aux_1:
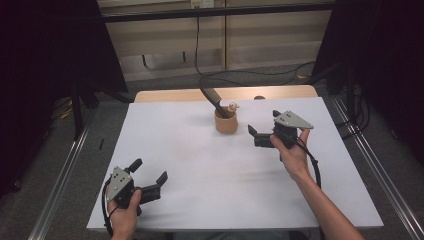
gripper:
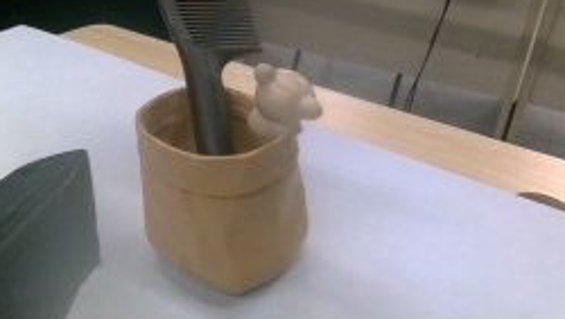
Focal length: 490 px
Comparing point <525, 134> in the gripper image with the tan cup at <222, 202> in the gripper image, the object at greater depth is point <525, 134> in the gripper image.
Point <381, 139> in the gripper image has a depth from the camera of 40.7 centimetres.
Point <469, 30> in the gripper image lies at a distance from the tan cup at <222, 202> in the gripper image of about 130.9 centimetres.
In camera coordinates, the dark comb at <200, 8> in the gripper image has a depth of 25.1 centimetres.
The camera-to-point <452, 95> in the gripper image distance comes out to 186.1 centimetres.
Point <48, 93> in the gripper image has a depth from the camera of 41.2 centimetres.
